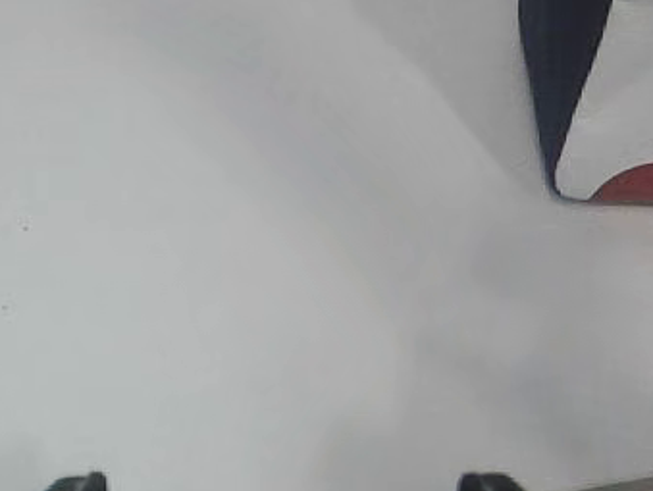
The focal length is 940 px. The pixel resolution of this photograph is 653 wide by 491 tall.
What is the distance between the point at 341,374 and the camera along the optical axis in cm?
39.3

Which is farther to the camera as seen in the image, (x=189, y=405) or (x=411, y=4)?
(x=411, y=4)

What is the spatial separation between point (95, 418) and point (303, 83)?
0.223 metres

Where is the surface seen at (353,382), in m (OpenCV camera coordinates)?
(0.011, 0.057, 0.391)

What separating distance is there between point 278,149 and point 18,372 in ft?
0.565

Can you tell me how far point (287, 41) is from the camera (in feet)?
1.750

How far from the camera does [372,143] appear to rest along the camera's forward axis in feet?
1.584

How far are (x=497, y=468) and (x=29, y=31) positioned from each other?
1.148 ft

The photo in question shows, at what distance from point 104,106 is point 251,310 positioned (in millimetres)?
154

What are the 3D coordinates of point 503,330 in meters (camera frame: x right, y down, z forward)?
(0.076, 0.037, 0.412)

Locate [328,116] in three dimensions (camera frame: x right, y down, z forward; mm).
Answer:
(1, -67, 495)

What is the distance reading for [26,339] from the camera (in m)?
0.396

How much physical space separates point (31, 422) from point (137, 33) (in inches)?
9.81

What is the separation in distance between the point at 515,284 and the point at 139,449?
0.180 m

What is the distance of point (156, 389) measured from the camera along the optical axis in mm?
383

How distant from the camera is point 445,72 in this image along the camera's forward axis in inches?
20.52

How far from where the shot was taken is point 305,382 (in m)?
0.389

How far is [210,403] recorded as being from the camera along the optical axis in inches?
15.00

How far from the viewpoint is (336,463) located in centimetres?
36.7

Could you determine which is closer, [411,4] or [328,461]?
[328,461]

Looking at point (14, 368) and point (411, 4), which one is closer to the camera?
point (14, 368)
